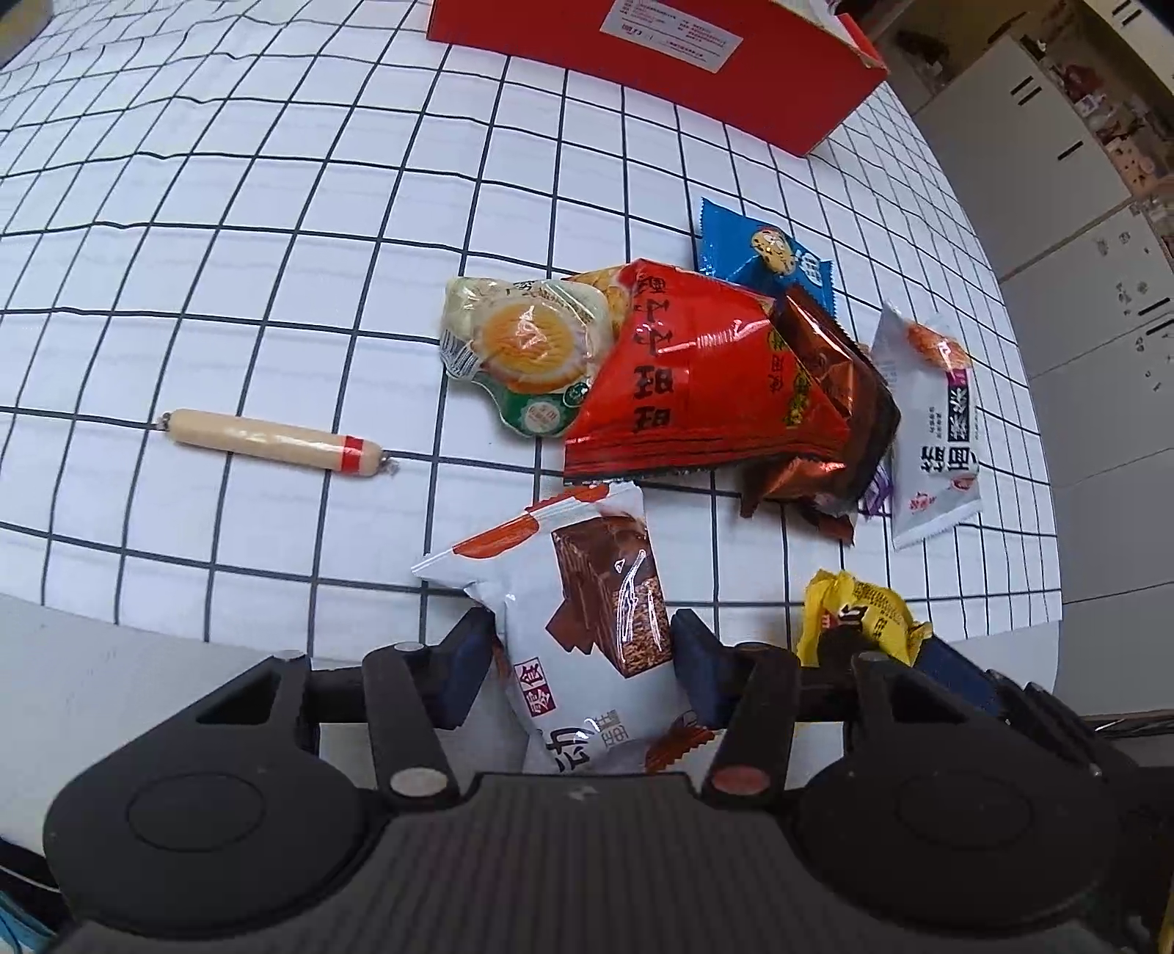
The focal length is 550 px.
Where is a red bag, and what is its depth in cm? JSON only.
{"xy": [698, 382], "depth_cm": 16.6}
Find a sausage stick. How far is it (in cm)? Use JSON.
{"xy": [202, 428], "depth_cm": 15.2}
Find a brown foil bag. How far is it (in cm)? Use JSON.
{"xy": [833, 359], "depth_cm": 19.5}
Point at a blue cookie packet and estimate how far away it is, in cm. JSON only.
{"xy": [752, 253], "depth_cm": 21.8}
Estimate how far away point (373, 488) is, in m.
0.18
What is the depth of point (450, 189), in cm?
21.8
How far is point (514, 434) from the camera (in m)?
0.20
